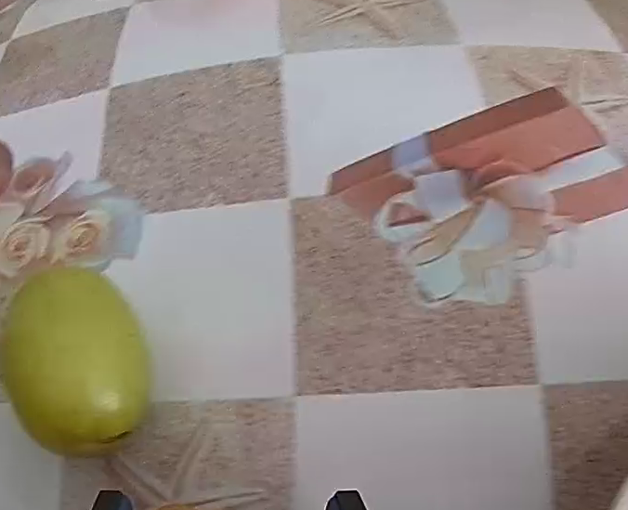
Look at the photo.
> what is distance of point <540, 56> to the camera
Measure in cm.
About 19.4 cm.
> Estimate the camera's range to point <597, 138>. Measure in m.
About 0.175 m.
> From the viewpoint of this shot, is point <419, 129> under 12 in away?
Yes.
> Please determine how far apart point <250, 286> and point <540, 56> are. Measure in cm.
About 13.8 cm.
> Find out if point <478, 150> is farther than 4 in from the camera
Yes.
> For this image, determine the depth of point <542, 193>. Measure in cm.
About 16.8 cm.
